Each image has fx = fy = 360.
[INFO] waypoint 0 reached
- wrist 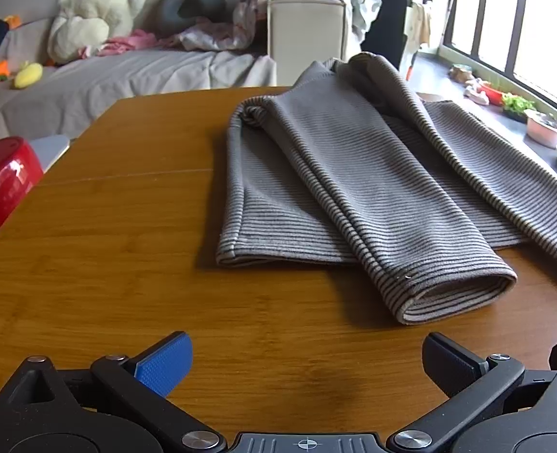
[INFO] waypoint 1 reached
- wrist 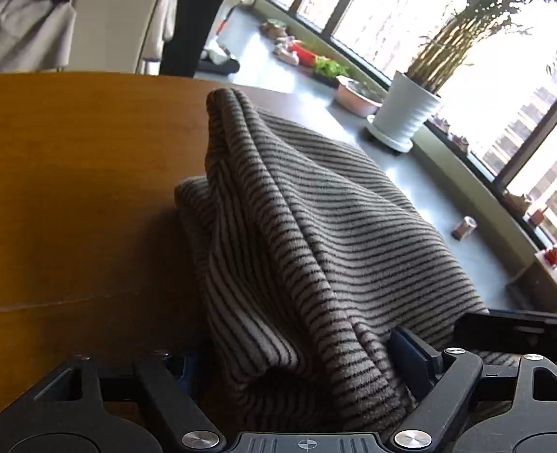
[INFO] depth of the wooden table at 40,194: 19 centimeters
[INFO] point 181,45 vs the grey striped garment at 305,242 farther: point 181,45
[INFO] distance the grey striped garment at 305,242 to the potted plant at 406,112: 197 centimeters
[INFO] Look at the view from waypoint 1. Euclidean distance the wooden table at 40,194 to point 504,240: 203 centimeters
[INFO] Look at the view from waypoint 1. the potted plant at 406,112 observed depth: 185 centimeters
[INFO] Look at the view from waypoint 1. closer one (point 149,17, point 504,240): point 149,17
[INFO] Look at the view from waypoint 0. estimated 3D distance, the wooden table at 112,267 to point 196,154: 16 centimeters
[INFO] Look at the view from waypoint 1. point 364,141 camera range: 197 centimeters
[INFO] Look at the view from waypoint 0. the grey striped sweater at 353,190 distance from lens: 27 centimeters
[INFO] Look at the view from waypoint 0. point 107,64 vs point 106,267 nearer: point 106,267
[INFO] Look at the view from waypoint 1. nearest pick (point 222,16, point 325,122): point 325,122
